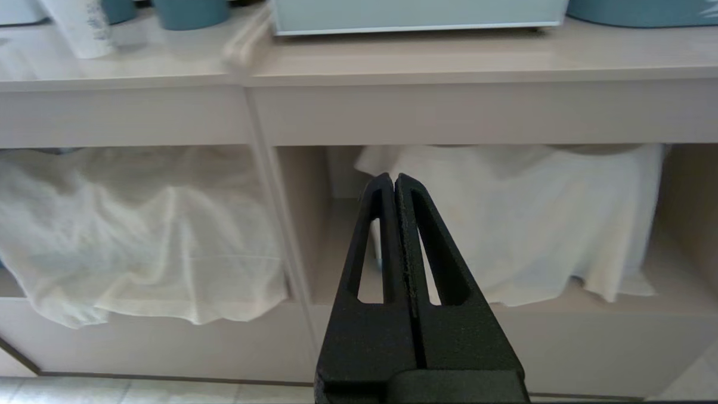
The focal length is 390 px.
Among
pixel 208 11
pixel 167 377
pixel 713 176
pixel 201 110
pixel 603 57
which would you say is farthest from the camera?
pixel 167 377

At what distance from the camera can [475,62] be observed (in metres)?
0.467

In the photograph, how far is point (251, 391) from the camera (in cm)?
105.2

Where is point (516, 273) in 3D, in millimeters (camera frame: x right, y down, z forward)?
(305, 138, 748)

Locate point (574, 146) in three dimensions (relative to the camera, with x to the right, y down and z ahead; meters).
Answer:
(0.352, -0.090, 0.630)

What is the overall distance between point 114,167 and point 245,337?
1.553 ft

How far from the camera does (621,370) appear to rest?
0.885 metres

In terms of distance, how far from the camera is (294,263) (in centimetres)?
71.3

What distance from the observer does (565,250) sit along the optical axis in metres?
0.728

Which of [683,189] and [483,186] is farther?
[683,189]

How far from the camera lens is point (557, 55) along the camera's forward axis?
18.53 inches

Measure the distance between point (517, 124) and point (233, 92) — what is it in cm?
36.5

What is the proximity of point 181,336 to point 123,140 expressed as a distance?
0.547 meters

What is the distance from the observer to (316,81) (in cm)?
46.9

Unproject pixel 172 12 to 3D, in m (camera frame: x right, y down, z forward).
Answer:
(-0.296, -0.301, 0.619)

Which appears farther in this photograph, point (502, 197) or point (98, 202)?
point (98, 202)

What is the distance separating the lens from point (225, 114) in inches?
20.52

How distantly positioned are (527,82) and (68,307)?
99.9 cm

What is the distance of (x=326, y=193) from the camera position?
0.960m

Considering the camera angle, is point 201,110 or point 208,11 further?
point 208,11

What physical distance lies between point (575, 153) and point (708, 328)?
494mm

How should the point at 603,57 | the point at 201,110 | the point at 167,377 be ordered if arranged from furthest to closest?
1. the point at 167,377
2. the point at 201,110
3. the point at 603,57

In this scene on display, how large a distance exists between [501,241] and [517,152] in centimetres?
17.7
